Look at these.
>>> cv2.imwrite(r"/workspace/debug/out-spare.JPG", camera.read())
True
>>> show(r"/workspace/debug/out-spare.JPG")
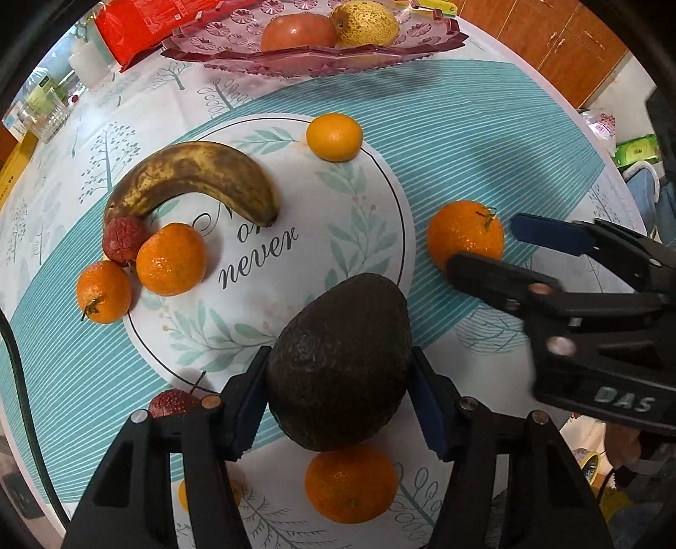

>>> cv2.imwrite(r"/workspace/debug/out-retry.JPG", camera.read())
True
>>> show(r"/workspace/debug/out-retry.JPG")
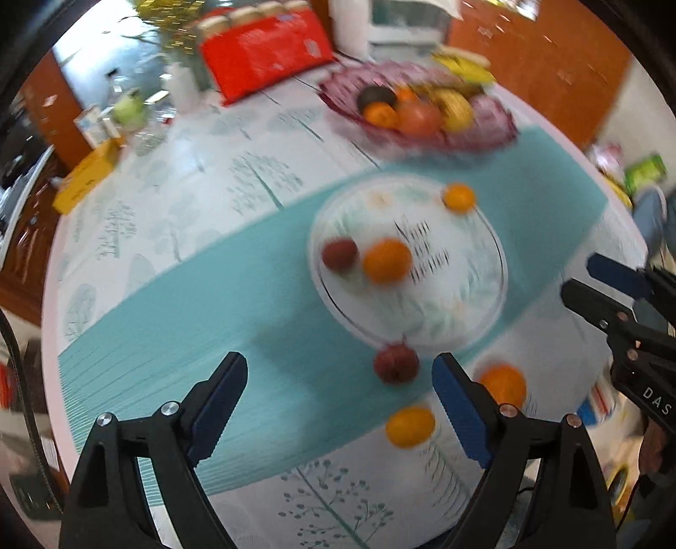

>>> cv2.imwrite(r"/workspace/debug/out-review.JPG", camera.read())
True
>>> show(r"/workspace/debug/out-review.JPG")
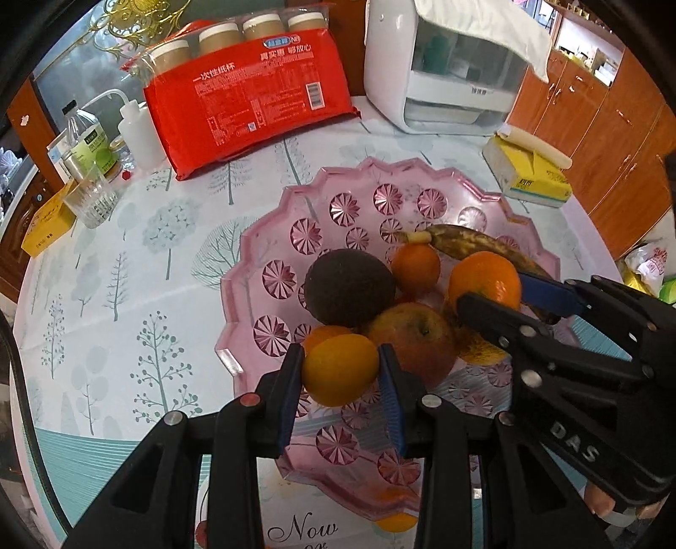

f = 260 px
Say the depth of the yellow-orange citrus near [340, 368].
3.9 inches

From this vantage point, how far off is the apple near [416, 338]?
6.1 inches

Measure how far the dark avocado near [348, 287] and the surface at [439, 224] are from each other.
4.3 inches

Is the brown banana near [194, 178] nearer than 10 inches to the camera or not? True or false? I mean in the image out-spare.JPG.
true

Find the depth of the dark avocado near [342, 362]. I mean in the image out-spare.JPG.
3.3 inches

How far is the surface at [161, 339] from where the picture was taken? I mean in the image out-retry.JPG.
8.5 inches

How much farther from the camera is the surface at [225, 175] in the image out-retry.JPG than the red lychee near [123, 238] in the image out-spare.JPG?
7.2 inches

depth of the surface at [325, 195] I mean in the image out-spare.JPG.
6.0 inches

